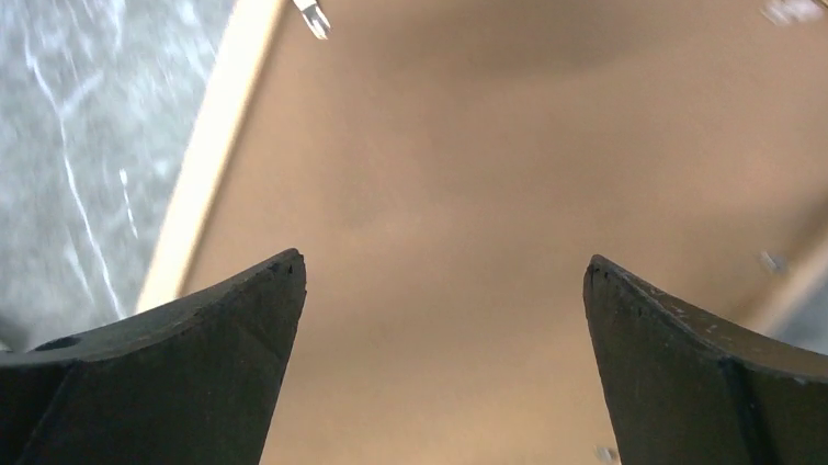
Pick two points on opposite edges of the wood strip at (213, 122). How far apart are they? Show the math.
True size ≈ 1.9 cm
Endpoints: (197, 117), (238, 132)
Size in pixels = √((238 - 197)² + (132 - 117)²) = 44 px
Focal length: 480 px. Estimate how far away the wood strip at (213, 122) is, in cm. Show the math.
Depth = focal length × true size / size in pixels = 480 × 1.9 / 44 = 20.7 cm
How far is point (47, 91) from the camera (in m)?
0.206
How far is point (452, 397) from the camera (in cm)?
31.2
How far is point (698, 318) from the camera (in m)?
0.092
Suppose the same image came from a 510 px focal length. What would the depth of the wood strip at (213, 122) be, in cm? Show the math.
Depth = focal length × true size / size in pixels = 510 × 1.9 / 44 = 22.0 cm
